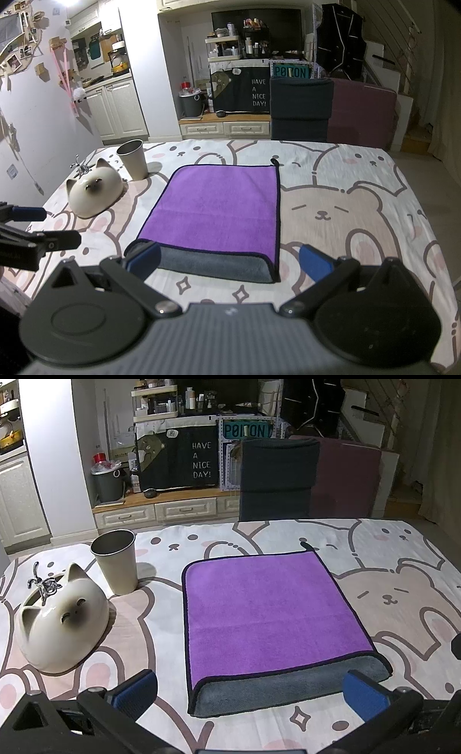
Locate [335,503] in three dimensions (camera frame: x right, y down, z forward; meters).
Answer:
(0.819, -0.514, 2.110)

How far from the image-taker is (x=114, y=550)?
1.687 ft

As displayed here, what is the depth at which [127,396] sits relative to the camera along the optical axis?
6.472 ft

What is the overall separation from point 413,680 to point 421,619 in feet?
0.504

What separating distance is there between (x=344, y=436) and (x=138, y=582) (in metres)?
2.112

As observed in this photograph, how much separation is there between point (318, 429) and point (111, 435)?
169.6 centimetres

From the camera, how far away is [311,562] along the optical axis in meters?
0.587

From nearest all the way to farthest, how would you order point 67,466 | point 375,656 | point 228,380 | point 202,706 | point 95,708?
point 95,708, point 202,706, point 375,656, point 67,466, point 228,380

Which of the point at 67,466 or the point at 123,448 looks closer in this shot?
the point at 67,466

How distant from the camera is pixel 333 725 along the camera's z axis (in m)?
0.309

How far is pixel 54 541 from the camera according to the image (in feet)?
6.888

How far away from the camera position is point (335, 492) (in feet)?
6.706

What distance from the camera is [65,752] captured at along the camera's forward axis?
50 millimetres

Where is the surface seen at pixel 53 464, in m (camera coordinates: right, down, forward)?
(-1.326, -0.813, 1.747)

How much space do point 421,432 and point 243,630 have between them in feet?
10.386

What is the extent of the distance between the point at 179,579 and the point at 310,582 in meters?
0.255

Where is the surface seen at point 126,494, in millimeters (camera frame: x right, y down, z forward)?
(-863, -615, 2206)

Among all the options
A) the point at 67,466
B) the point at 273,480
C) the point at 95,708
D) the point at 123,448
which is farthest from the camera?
the point at 123,448

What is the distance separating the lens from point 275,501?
1.361 metres

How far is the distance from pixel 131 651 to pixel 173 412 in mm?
1934

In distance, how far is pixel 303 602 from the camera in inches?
19.19

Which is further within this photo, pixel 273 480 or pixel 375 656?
pixel 273 480

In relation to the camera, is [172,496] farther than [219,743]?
Yes
